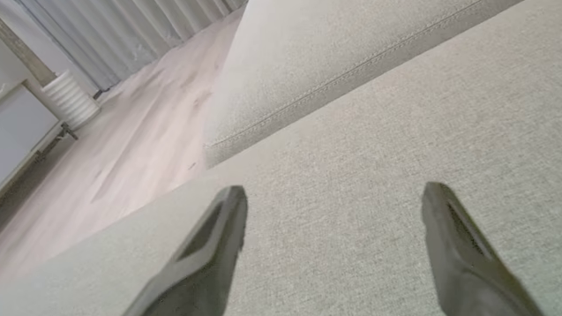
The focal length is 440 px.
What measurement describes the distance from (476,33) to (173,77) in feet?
8.929

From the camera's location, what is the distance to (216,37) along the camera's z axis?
3.201 meters

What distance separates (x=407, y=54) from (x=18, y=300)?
51.3 cm

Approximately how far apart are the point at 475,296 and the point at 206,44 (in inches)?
130.00

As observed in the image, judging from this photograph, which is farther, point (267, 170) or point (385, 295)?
point (267, 170)

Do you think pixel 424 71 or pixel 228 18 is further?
pixel 228 18

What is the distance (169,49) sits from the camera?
12.788 ft

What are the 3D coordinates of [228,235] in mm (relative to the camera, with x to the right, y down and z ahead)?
(-11, 16, 94)

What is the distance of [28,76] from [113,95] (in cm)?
73.3

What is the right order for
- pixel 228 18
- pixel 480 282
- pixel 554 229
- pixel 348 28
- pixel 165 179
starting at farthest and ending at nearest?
1. pixel 228 18
2. pixel 165 179
3. pixel 348 28
4. pixel 554 229
5. pixel 480 282

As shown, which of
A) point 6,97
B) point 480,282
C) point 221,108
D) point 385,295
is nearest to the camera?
point 480,282

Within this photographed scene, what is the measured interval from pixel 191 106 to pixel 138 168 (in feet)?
1.380

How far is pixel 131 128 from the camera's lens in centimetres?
246.8

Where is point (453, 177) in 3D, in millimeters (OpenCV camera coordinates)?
(94, 11, 230)

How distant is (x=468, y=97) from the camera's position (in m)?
0.280

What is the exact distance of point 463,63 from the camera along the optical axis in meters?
0.322

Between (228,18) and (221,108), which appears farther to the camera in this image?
(228,18)

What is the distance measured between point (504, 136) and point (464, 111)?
0.042m

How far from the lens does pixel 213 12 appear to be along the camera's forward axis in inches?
146.32

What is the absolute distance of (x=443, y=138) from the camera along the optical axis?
0.260m

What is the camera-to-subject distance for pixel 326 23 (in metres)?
0.639

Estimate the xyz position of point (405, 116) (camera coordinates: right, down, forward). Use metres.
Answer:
(0.089, -0.030, 0.305)

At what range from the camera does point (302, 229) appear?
269 mm
